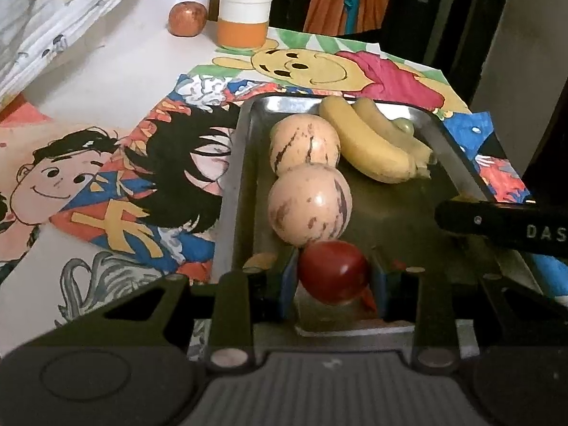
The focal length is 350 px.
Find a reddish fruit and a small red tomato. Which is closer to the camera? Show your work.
Reddish fruit: at (187, 18), depth ≈ 49.0 cm
Small red tomato: at (333, 271), depth ≈ 13.2 cm
Depths: 13.2 < 49.0
Closer: small red tomato
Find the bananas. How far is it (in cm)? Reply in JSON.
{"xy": [372, 144], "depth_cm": 27.1}
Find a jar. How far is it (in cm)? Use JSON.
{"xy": [244, 13], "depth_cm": 46.1}
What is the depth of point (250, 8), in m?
0.459
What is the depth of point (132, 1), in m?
0.409
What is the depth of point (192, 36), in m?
0.521
